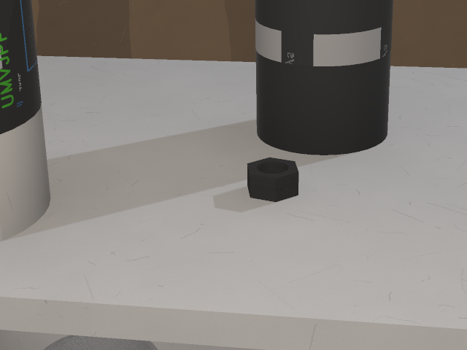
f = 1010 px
Depth reading at the nut at pixel (272, 179)? 15.4 in
Depth reading at pixel (123, 344)? 21.6 in
Depth reading at pixel (230, 77)? 21.5 in
Depth reading at pixel (444, 109)? 19.3 in
Depth reading at pixel (10, 340)? 26.4 in
Depth reading at pixel (216, 324)? 12.6 in
Can you tell how far pixel (120, 331) is from the camera? 12.8 in
How far from pixel (216, 324) is the nut at pixel (272, 179)? 3.4 in
